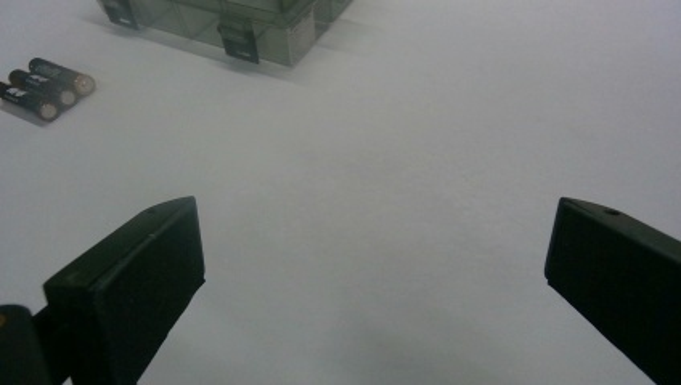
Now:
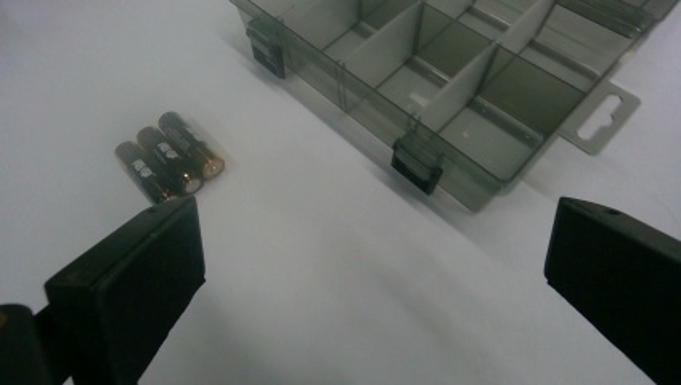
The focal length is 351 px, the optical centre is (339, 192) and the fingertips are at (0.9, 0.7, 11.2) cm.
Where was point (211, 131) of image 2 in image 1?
[80, 71]
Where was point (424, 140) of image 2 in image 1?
[233, 12]
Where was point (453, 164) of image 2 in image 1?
[260, 23]
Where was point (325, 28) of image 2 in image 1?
out of view
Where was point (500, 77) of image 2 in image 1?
out of view
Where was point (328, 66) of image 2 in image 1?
out of view
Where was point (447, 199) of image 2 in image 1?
[272, 66]
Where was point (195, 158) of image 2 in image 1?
[65, 77]
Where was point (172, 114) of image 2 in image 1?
[40, 59]
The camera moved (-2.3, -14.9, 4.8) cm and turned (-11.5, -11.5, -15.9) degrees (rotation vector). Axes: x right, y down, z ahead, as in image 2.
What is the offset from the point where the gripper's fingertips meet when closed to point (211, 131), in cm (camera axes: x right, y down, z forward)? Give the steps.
Match in image 1: (80, 71)
Lens distortion: small
Corrected for the turn = (80, 71) rotated by (11.5, 11.5, 15.9) degrees = (205, -54)
Shift in y = -54 − 131 = -185 px
Pixels from centre = -54 − 192 = -246 px
Depth = (focal length × move down − pixels from centre × move ahead) ÷ shift = (351 × (-14.9) − (-246) × 4.8) ÷ (-185) = (-5229.9 − (-1180.8)) ÷ (-185) = -4049.1 ÷ (-185) = 21.9 cm
Right of the camera = (x − centre x) × depth ÷ focal length = (211 − 339) × 21.9 ÷ 351 = -8.0 cm
Down from the camera = (y − centre y) × depth ÷ focal length = (131 − 192) × 21.9 ÷ 351 = -3.8 cm
From the fingertips = (right, down, depth) − fingertips = (-8.0, -3.8, 21.9) − (0.9, 0.7, 11.2) = (-8.9, -4.5, 10.7) cm
Between the fingers? no
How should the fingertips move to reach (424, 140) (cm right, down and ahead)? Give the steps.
Match in image 1: (233, 12)
Lens distortion: small
Corrected for the turn = (233, 12) rotated by (11.5, 11.5, 15.9) degrees = (365, -97)
Shift in y = -97 − 140 = -237 px
Pixels from centre = -97 − 192 = -289 px
Depth = (focal length × move down − pixels from centre × move ahead) ÷ shift = (351 × (-14.9) − (-289) × 4.8) ÷ (-237) = (-5229.9 − (-1387.2)) ÷ (-237) = -3842.7 ÷ (-237) = 16.2 cm
Right of the camera = (x − centre x) × depth ÷ focal length = (424 − 339) × 16.2 ÷ 351 = 3.9 cm
Down from the camera = (y − centre y) × depth ÷ focal length = (140 − 192) × 16.2 ÷ 351 = -2.4 cm
From the fingertips = (right, down, depth) − fingertips = (3.9, -2.4, 16.2) − (0.9, 0.7, 11.2) = (3.0, -3.1, 5.0) cm
Between the fingers? no
